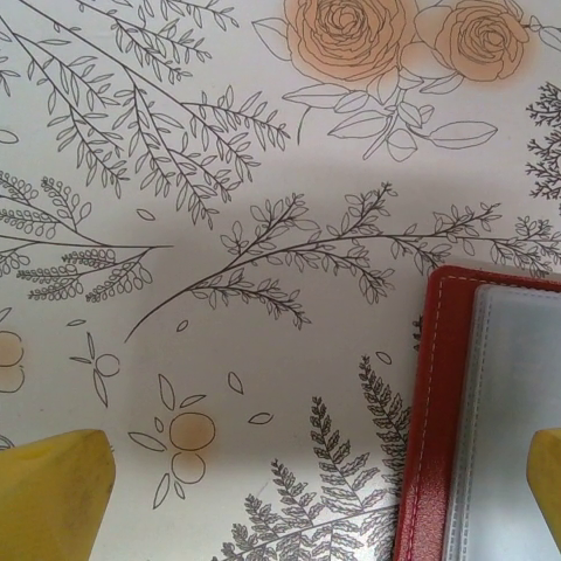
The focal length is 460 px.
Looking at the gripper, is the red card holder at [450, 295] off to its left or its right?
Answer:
right
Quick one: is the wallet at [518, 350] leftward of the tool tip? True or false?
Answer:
false
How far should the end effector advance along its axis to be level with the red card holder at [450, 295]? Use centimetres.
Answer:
4.3 cm
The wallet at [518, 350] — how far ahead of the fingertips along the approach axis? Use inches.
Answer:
1.3 in
